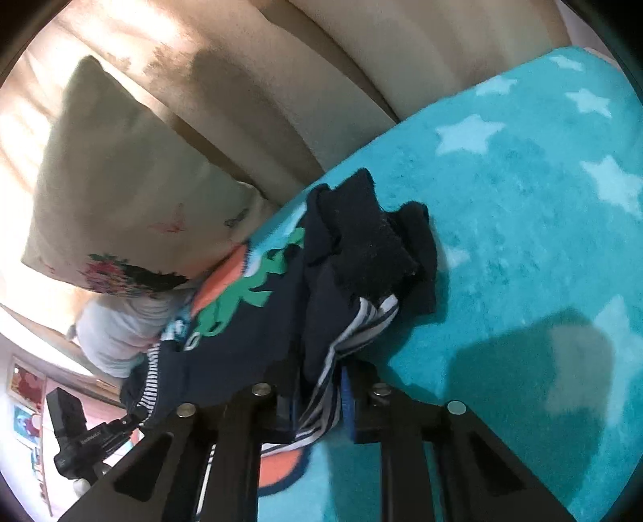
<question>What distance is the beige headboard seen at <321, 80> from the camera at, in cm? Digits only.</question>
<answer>16.9</answer>
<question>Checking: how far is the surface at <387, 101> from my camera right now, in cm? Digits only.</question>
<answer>20.0</answer>
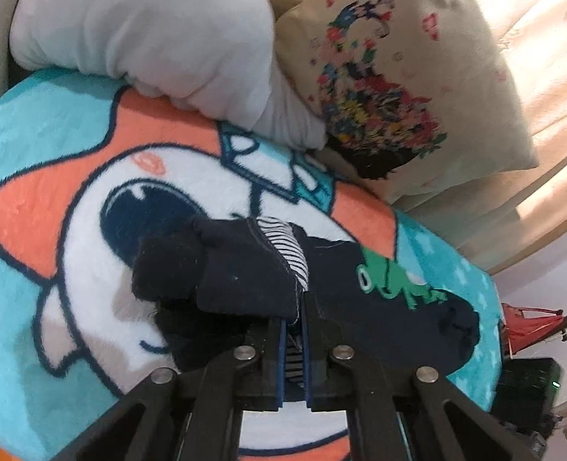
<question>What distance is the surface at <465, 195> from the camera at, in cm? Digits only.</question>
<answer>42.4</answer>
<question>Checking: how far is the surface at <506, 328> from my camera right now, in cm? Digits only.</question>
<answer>54.3</answer>
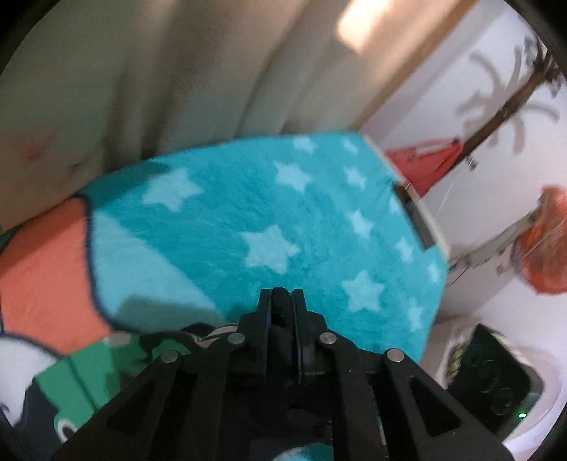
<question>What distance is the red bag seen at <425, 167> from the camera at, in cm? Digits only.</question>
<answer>55.6</answer>
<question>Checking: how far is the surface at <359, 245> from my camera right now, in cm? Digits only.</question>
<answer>27.8</answer>
